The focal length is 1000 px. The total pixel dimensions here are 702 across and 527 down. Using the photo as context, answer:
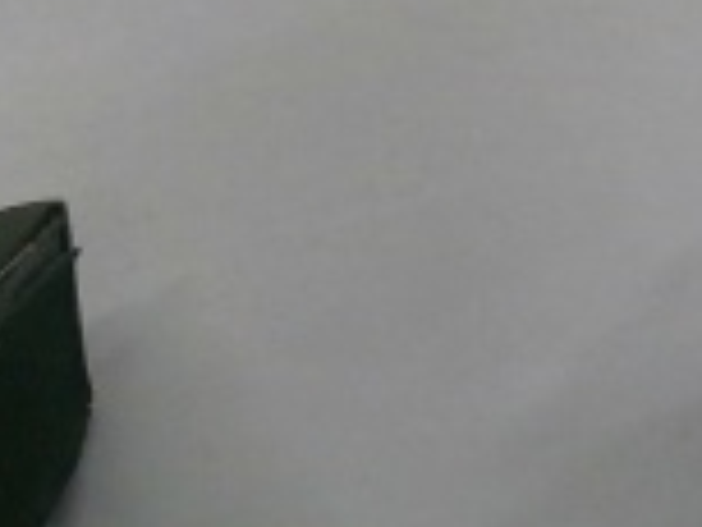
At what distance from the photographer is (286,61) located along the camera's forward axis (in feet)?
0.414

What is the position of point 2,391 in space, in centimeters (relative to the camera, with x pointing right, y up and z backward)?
(-2.7, -1.0, -7.9)

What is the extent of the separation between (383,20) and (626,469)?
64mm

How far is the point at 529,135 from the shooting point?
4.73 inches

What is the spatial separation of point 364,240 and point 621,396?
0.034m

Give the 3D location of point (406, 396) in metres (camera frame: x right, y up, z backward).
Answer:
(0.006, -0.014, -0.106)

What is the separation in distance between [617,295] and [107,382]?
5.7 cm

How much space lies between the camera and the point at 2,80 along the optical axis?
0.127 m

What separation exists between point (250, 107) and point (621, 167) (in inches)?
1.80

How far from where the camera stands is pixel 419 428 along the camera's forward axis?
0.344ft

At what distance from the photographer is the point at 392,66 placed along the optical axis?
125 mm

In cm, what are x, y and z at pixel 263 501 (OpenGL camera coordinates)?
(-0.9, -2.4, -10.2)

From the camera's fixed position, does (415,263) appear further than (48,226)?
Yes

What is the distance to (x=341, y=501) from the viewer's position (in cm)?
10.2

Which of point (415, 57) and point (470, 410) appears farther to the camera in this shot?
point (415, 57)

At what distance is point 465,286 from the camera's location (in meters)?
0.112

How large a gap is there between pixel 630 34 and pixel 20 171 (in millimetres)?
77

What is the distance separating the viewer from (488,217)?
0.115 m

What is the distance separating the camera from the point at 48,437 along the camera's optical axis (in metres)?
0.090

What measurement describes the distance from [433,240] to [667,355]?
2.9 cm

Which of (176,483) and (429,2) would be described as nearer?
(176,483)
